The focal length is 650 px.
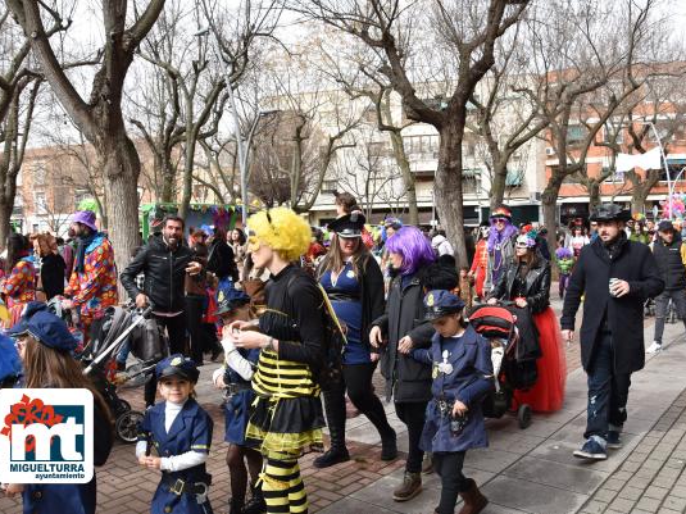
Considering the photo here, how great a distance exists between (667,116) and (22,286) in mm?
38027

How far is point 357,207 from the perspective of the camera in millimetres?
5405

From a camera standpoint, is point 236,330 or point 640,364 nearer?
point 236,330

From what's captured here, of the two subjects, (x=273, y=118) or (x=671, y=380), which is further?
(x=273, y=118)

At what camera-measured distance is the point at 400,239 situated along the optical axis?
4524 millimetres

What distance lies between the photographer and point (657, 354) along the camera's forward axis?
9127 mm

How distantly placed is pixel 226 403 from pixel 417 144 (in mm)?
52151

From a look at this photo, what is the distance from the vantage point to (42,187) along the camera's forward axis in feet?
165

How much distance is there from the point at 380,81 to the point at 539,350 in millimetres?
16417

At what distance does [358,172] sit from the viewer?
2074 inches

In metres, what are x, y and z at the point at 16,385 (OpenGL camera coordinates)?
(-1.61, -0.63, -3.21)

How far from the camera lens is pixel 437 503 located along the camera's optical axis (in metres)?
4.21

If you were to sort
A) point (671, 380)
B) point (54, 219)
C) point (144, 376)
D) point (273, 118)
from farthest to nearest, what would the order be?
point (54, 219), point (273, 118), point (671, 380), point (144, 376)

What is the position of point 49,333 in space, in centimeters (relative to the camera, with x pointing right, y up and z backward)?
(-138, -36, -305)

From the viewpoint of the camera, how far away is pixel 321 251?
11.9 metres

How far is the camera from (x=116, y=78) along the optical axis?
864cm

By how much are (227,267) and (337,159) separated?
135 feet

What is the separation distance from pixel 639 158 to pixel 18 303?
73.9ft

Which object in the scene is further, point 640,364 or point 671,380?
point 671,380

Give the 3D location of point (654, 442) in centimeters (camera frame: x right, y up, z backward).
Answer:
(264, -157, -541)

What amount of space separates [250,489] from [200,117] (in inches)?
625

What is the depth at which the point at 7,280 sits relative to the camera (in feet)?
22.0

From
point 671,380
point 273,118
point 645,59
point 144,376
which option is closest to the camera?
point 144,376
